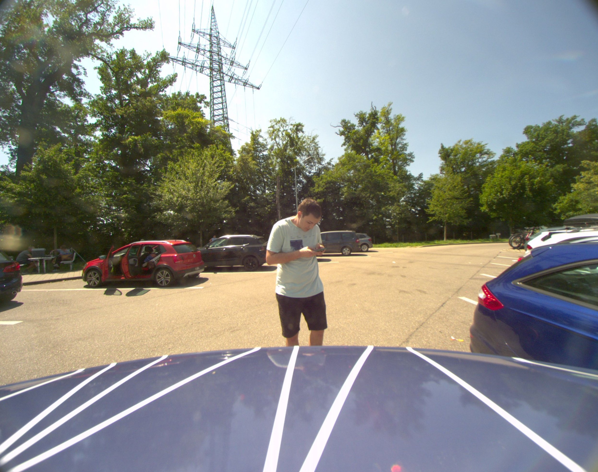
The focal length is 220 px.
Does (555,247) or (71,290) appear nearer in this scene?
(555,247)

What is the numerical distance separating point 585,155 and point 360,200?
50.8 meters

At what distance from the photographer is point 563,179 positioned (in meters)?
45.8

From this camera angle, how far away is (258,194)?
94.5 ft

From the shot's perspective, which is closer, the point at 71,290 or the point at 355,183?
the point at 71,290

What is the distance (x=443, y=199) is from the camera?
2759cm

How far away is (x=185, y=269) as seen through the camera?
7.13 metres

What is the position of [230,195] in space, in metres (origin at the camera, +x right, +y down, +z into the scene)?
(-7.42, -4.36, 23.76)

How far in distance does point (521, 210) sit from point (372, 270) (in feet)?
85.5

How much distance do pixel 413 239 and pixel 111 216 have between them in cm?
3862

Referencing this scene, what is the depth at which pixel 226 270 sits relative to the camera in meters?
10.8

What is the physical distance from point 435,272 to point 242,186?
22069mm

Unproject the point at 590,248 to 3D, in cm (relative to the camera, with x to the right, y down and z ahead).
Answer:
(406, 18, 309)

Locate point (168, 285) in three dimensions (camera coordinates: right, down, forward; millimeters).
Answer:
(-4067, 1523, 6751)

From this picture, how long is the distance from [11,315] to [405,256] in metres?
16.5

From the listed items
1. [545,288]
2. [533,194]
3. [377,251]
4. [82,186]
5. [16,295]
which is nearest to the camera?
[545,288]

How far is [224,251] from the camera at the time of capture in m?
9.54

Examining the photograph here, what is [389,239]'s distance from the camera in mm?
34879

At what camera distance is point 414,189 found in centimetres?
3695

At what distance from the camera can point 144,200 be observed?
832 inches

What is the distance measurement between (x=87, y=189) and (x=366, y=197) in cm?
2527

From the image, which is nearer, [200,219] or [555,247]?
[555,247]

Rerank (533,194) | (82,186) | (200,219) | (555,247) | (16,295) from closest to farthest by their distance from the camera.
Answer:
(555,247) < (16,295) < (82,186) < (200,219) < (533,194)
